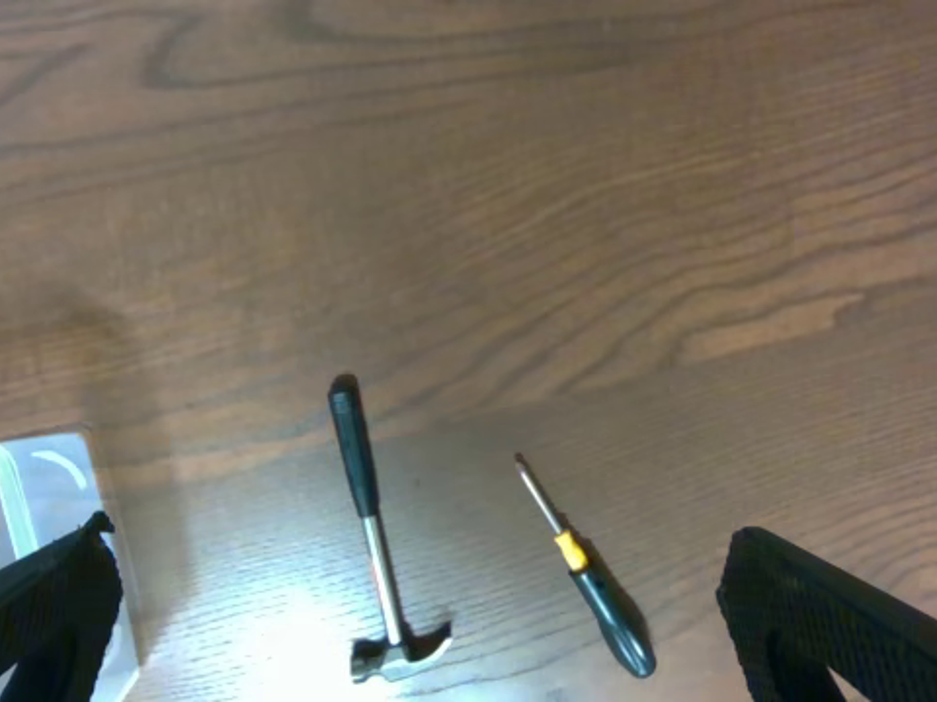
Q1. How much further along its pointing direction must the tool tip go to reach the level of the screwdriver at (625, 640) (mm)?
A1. 203 millimeters

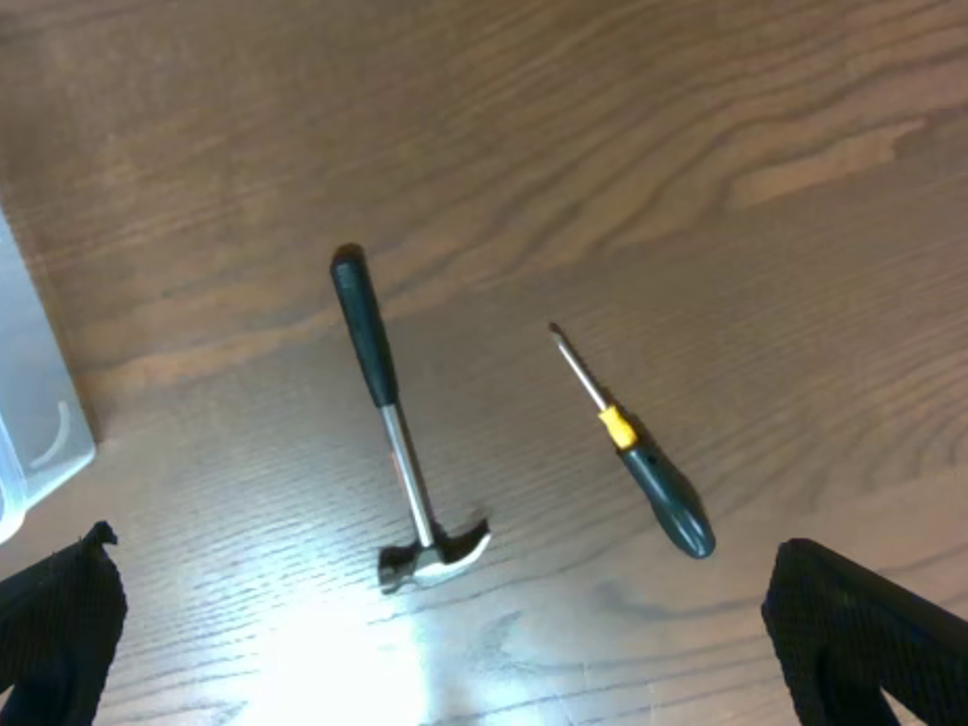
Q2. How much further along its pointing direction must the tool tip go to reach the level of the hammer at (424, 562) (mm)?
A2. 219 millimeters

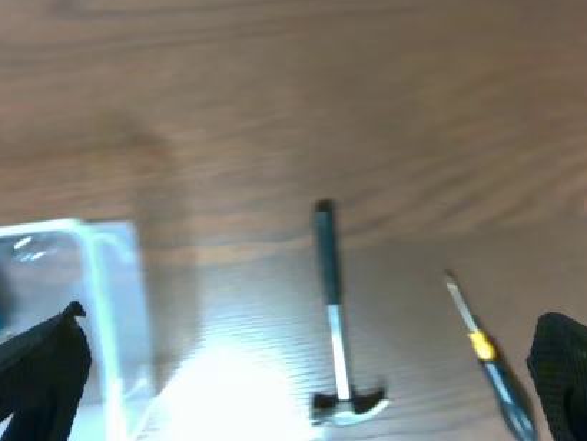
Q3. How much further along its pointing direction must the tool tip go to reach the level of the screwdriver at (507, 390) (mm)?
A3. 201 millimeters

